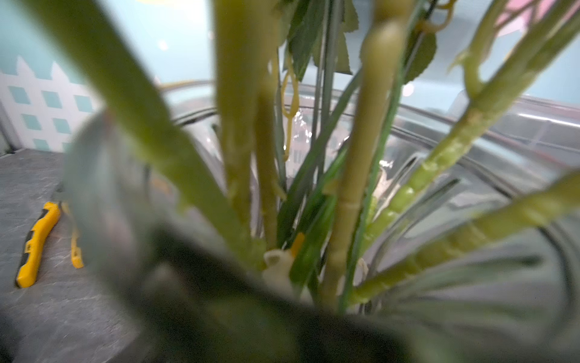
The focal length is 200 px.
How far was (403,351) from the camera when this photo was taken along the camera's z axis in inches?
2.47

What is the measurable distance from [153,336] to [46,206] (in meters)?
0.348

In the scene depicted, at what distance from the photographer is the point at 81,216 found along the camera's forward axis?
0.230 ft

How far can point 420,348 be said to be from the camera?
0.058 m

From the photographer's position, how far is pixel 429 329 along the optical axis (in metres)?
0.059

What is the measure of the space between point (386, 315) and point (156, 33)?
1.588ft

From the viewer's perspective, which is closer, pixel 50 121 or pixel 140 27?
pixel 140 27

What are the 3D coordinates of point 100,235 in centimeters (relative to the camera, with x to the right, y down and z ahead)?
(-6.0, 1.8, 6.6)

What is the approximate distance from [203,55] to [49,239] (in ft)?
1.115

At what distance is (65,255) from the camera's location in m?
0.240

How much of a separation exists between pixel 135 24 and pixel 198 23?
11.0cm

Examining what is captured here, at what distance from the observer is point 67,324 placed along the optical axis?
0.187m

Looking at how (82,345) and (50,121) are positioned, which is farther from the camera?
(50,121)

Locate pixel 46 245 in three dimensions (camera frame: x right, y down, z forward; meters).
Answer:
(-0.291, 0.079, 0.247)

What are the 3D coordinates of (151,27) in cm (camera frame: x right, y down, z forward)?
(-23.7, -24.3, 35.8)

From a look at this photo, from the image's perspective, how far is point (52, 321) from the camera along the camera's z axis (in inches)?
7.38

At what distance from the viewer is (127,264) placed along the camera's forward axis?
0.199 ft

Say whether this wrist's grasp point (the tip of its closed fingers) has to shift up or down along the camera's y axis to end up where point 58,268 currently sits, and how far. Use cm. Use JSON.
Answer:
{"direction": "down", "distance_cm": 4.7}

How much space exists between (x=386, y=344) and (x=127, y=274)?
0.082 meters

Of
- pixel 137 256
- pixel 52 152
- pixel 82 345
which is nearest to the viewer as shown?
pixel 137 256

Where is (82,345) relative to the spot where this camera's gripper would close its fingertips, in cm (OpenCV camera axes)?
(-17.7, 8.7, 8.1)

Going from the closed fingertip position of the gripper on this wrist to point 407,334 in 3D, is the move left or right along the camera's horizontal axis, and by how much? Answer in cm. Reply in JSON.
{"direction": "right", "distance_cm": 3.6}

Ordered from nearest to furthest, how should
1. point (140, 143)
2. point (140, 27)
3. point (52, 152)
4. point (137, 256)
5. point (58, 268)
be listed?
point (140, 143)
point (137, 256)
point (58, 268)
point (140, 27)
point (52, 152)

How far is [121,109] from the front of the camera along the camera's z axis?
3.4 cm

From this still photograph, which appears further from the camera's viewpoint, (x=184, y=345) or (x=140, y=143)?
(x=184, y=345)

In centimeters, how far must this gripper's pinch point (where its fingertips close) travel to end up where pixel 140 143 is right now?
8.5

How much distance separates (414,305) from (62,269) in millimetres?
337
